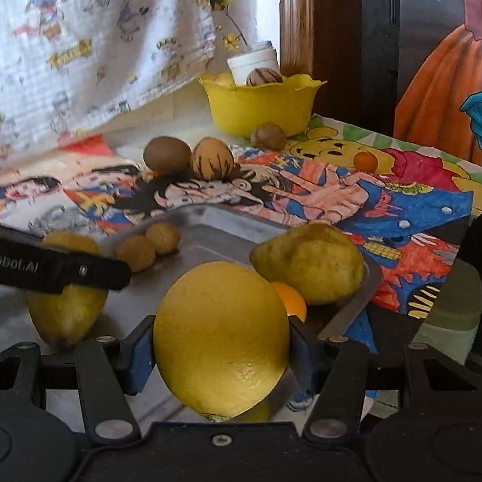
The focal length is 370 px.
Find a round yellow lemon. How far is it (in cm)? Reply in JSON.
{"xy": [221, 339], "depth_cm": 10.6}
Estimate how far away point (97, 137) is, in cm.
54.7
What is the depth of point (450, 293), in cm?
61.9
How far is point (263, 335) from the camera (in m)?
0.109
